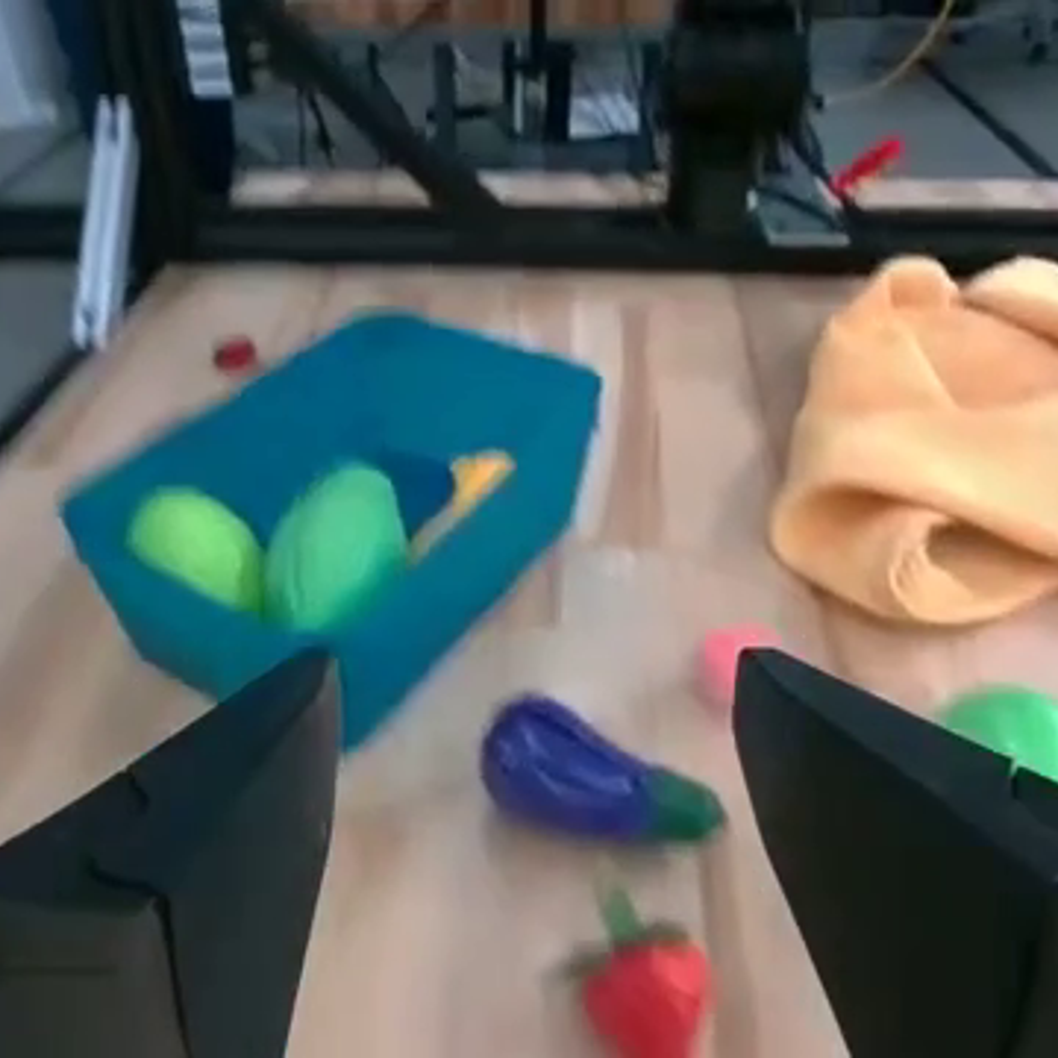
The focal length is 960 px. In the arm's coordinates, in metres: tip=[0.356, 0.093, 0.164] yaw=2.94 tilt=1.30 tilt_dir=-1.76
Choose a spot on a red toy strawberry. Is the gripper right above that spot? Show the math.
Red toy strawberry: at (648, 974)
Where the gripper would land: below the image
Offset right in the image ≈ 0.026 m
Offset up in the image ≈ 0.045 m
Image right, in the arm's axes = (cos(yaw), sin(yaw)) = (cos(2.94), sin(2.94)) = (-0.980, 0.200)
Image up, in the arm's axes = (-sin(yaw), cos(yaw)) = (-0.200, -0.980)
Move = offset right · image right + offset up · image up = 0.026 · (-0.980, 0.200) + 0.045 · (-0.200, -0.980) = (-0.034, -0.039) m
Goal = tip + move = (0.356, 0.093) + (-0.034, -0.039) = (0.322, 0.054) m
Length of the move = √((-0.034)² + (-0.039)²) = 0.052 m
Lined up (within 0.02 m)? 0.052 ≥ 0.02, so no
